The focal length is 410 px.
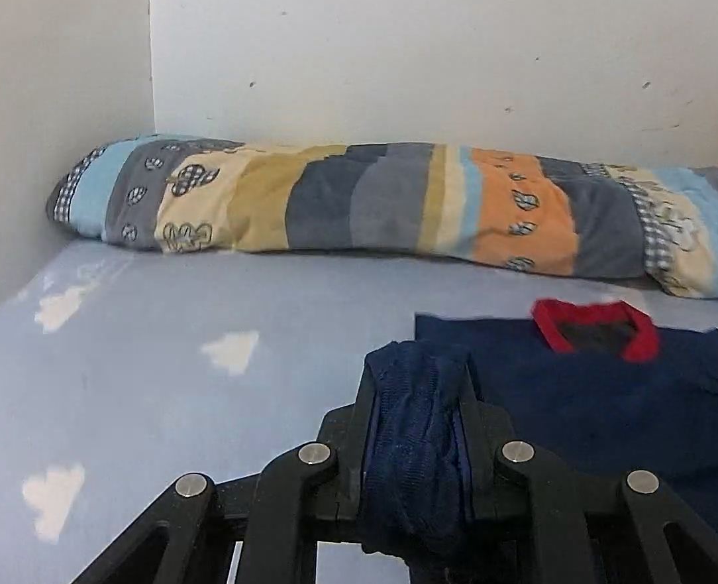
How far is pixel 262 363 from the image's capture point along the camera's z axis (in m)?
0.486

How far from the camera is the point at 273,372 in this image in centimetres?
47.1

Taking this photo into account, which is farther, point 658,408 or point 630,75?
point 630,75

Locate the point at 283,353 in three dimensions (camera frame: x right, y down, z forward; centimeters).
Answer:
(-9.6, 7.7, 50.2)

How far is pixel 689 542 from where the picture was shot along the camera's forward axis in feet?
0.134

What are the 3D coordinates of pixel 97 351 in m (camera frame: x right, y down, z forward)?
(-0.381, 0.090, 0.496)

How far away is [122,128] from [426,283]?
0.968 metres

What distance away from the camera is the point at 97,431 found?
37.8 centimetres

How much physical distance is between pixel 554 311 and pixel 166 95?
127.1cm

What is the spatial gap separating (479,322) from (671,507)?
48.8 cm

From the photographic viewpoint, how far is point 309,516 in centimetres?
6.6

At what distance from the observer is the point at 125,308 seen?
1.928 feet

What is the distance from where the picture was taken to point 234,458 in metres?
0.364

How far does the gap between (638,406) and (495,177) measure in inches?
18.55

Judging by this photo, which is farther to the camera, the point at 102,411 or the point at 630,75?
the point at 630,75

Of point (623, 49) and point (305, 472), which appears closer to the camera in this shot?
point (305, 472)

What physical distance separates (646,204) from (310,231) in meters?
0.595

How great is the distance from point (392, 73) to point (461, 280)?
0.686 m

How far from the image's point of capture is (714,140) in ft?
2.905

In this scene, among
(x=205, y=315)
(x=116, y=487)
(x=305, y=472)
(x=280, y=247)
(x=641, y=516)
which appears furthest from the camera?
(x=280, y=247)

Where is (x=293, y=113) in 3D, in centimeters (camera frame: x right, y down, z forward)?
(-20.2, -51.3, 109.5)

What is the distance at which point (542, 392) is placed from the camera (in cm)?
40.4

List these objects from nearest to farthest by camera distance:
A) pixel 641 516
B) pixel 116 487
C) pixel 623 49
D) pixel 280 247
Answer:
pixel 641 516
pixel 116 487
pixel 280 247
pixel 623 49
